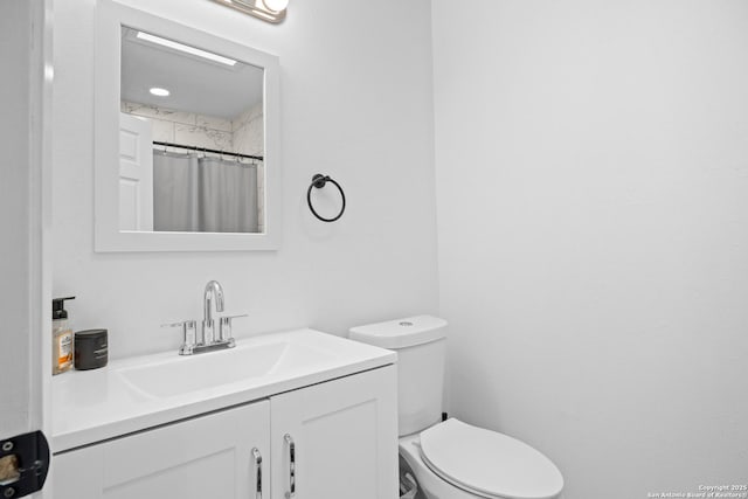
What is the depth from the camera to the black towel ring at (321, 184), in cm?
146.2
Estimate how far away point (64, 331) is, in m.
0.920
